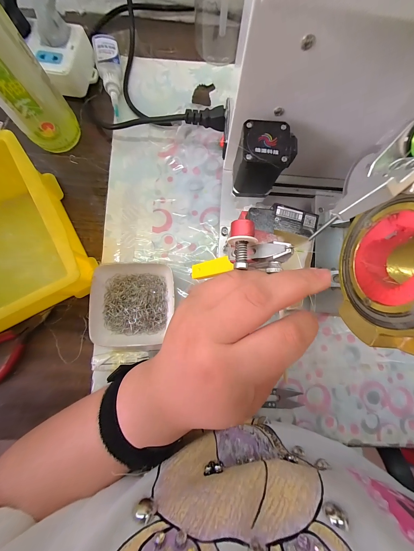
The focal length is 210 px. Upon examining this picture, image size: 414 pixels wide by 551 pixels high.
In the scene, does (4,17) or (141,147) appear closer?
(4,17)

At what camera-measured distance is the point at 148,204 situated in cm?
28.9

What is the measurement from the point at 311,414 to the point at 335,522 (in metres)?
0.148

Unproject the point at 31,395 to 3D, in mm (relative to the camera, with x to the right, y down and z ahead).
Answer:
(-215, 147, 257)

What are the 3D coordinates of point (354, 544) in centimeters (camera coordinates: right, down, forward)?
(8.2, 15.1, 11.7)

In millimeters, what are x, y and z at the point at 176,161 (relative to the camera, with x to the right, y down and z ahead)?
(-42, -161, 294)

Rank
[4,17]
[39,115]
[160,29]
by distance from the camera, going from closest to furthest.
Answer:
1. [4,17]
2. [39,115]
3. [160,29]

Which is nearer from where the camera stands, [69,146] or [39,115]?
[39,115]

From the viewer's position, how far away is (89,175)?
0.291 meters

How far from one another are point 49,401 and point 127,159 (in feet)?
1.110

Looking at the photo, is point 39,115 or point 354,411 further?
point 354,411

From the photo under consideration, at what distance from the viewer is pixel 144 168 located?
295 millimetres

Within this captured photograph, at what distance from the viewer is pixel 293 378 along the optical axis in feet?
0.863

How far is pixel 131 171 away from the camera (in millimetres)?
294

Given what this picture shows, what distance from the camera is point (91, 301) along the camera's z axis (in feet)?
0.805

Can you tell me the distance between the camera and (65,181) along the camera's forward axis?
0.949 feet

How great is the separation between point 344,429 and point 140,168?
0.434 m

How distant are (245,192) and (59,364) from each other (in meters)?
0.302

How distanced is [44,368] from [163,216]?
24.2 centimetres

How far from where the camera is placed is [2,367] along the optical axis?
0.247 metres

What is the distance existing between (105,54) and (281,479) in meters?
0.512

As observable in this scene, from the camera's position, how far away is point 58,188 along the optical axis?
0.282 metres

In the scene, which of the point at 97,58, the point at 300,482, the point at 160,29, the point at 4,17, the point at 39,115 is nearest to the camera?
the point at 300,482
